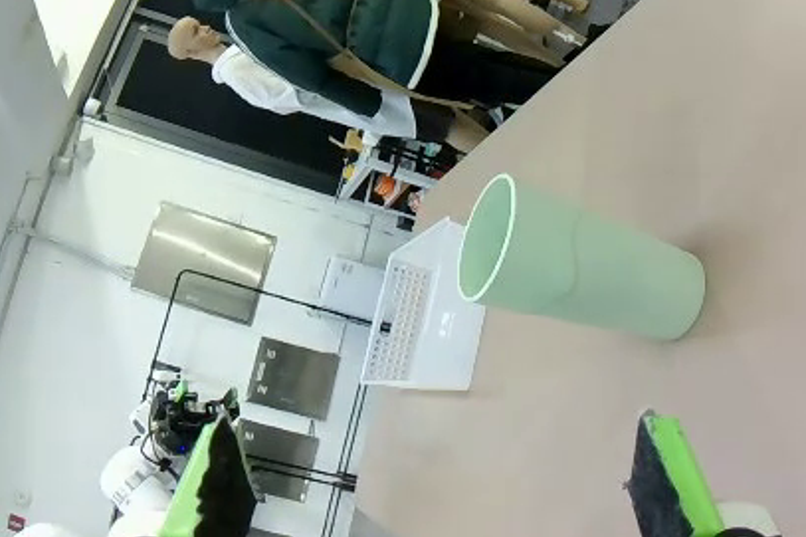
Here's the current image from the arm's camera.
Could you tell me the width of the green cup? approx. 67 mm
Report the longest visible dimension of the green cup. approx. 174 mm
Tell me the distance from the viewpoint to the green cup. approx. 431 mm
